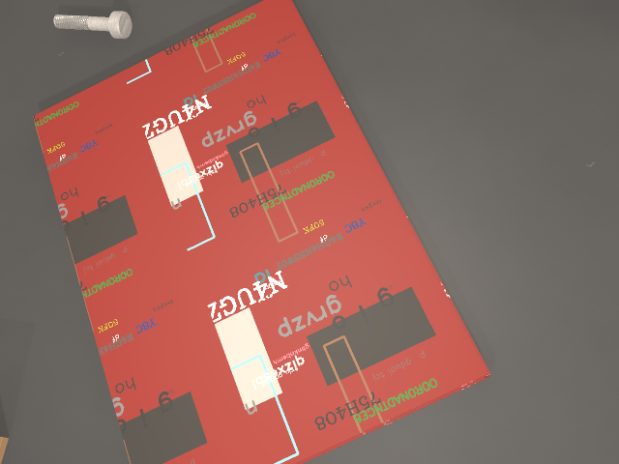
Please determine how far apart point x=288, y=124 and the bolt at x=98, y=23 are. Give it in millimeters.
about 139 mm

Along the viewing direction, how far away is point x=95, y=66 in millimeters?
about 401 mm

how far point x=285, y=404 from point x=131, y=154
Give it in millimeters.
about 155 mm

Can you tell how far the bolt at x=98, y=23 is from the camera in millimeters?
about 398 mm

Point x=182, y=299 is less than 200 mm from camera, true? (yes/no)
no

